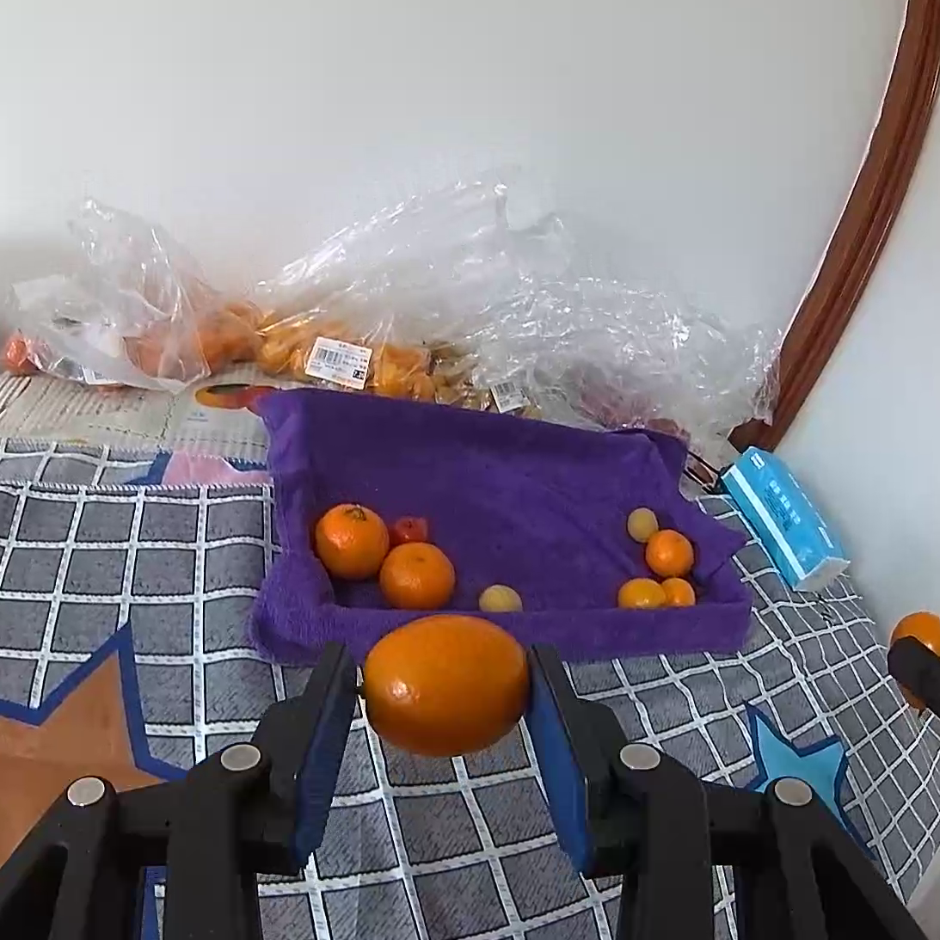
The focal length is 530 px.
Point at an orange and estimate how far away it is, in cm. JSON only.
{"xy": [445, 684], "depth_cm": 10.0}
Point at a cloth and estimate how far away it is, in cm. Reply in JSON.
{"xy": [439, 912], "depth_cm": 17.9}
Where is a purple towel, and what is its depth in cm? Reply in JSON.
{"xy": [525, 505], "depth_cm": 40.8}
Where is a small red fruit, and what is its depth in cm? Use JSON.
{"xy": [411, 528], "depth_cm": 32.2}
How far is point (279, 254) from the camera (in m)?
0.453
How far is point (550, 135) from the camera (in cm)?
41.9
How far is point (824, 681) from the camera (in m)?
0.356
